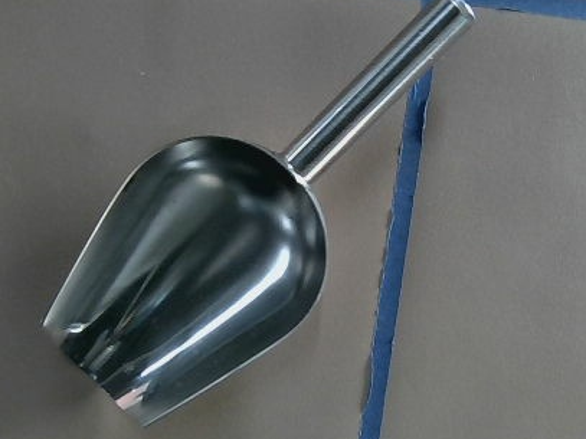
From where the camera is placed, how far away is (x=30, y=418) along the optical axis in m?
0.333

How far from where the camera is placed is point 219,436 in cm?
32.9

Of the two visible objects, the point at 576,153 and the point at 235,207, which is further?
the point at 576,153

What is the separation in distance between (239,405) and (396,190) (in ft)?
0.432

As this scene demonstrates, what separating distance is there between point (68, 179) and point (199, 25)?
9.8cm

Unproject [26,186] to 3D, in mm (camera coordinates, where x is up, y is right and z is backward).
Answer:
(16, -131, -331)

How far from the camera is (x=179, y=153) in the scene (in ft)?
0.939

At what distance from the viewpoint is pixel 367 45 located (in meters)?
0.323

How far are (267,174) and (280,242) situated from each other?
3.2 cm

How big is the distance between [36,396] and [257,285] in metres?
0.132

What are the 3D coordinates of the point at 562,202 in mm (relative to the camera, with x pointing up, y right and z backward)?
(8, 130, -319)

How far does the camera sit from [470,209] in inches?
12.65

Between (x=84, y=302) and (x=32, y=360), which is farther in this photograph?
(x=32, y=360)

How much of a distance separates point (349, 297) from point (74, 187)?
0.477 feet

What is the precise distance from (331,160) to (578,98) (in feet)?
0.422

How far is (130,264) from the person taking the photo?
11.89 inches

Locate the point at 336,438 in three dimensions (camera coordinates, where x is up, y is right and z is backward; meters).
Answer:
(-0.110, 0.022, -0.326)

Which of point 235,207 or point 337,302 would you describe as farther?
point 337,302

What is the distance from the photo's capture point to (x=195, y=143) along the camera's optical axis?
284mm

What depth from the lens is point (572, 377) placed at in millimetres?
320

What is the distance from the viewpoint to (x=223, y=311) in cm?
30.2
